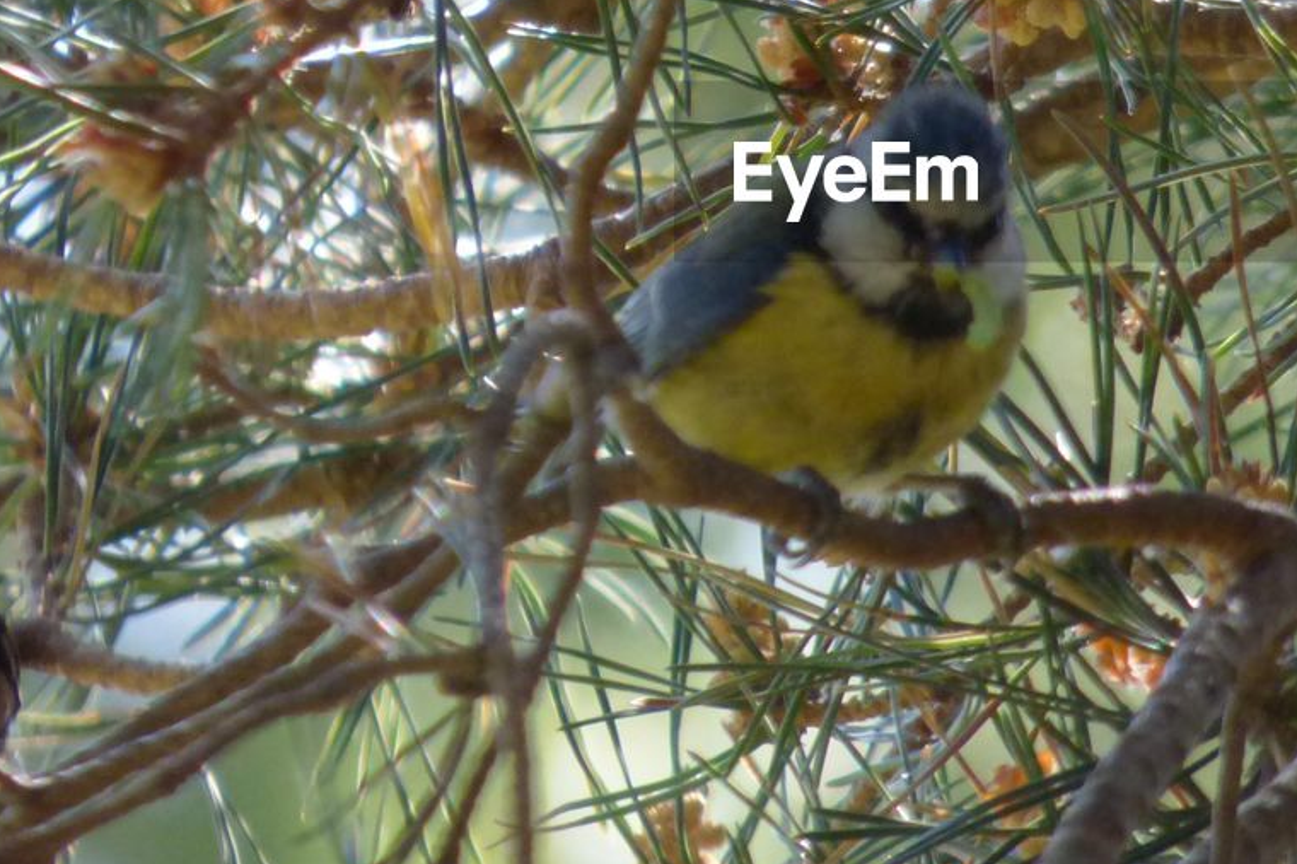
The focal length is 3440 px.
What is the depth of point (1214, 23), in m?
0.478
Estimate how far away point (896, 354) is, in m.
0.475
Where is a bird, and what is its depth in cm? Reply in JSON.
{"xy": [845, 304], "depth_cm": 48.5}
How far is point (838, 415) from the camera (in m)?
0.477
